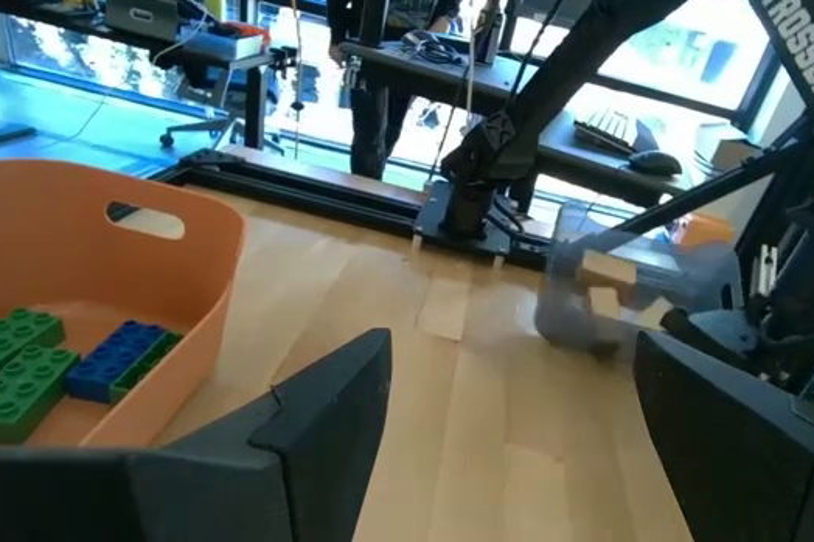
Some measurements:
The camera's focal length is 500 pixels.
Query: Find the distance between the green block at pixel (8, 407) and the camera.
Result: 11.1 in
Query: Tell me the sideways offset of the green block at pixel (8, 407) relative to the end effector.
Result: 10.7 in to the left
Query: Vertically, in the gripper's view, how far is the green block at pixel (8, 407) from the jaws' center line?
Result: 4.6 in down
